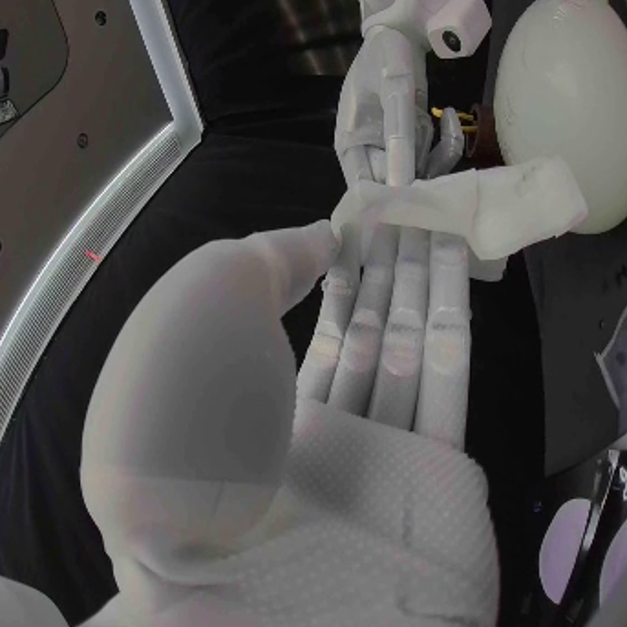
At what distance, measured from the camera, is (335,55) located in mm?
901

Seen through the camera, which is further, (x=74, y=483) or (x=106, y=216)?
(x=106, y=216)

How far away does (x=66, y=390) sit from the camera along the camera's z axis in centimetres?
62.3

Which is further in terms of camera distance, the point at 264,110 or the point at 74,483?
the point at 264,110

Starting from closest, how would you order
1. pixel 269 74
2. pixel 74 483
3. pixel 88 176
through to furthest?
pixel 74 483 → pixel 88 176 → pixel 269 74

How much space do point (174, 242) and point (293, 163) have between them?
0.589 meters

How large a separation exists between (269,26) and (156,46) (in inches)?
25.60

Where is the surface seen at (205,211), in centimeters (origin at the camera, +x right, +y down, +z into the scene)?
(-45.8, -35.2, 95.9)

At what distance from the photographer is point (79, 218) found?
2.488 ft

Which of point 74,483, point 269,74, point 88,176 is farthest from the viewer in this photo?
point 269,74

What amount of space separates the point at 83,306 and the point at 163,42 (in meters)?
1.232

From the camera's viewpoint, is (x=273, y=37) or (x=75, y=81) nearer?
(x=75, y=81)

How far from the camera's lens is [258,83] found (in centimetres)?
106.4

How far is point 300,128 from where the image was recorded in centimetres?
110.1

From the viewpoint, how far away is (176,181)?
3.639 ft

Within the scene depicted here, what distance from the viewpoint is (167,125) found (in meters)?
1.060

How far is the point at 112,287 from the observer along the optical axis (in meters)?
0.827

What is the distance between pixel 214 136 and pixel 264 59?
505 millimetres

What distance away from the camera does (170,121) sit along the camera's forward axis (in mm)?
1074

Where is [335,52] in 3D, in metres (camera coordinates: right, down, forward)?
(0.140, -0.946, 0.890)

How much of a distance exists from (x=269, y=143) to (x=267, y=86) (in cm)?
26.3

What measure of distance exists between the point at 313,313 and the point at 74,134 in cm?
120.0

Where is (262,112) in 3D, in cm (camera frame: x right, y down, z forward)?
(-25.7, -88.6, 116.4)
